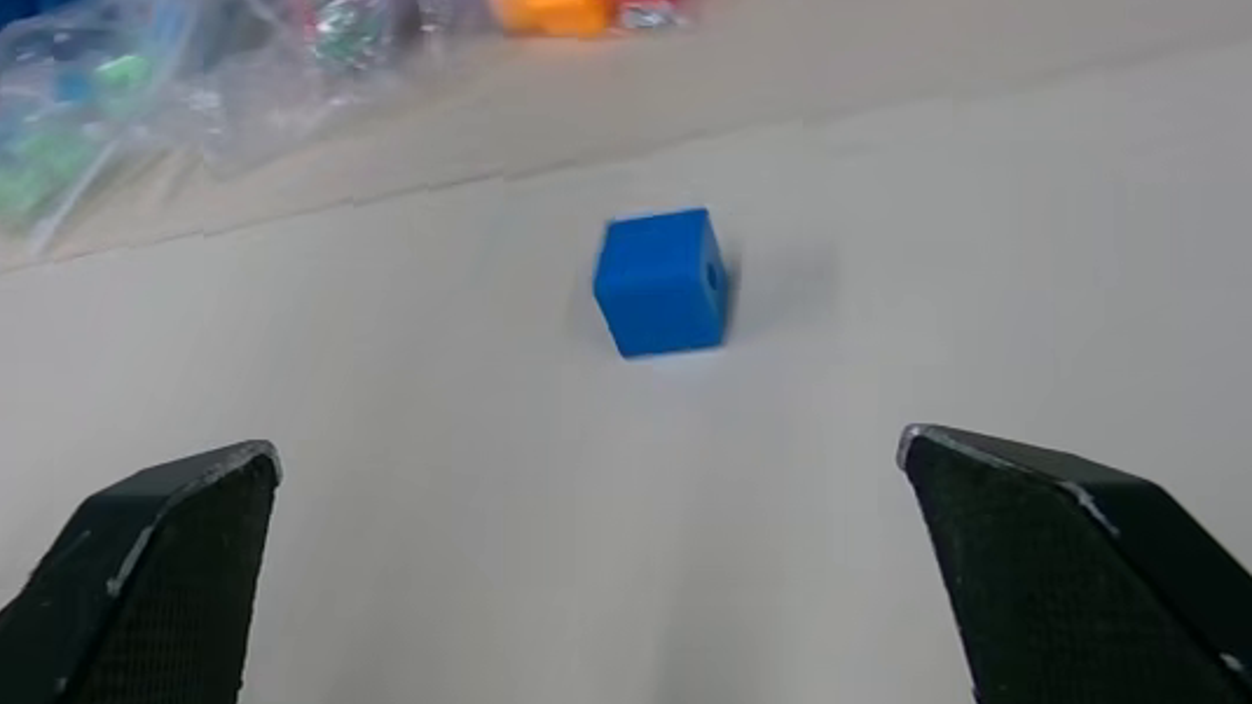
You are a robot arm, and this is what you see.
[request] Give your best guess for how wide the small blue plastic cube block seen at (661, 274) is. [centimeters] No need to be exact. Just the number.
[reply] 4
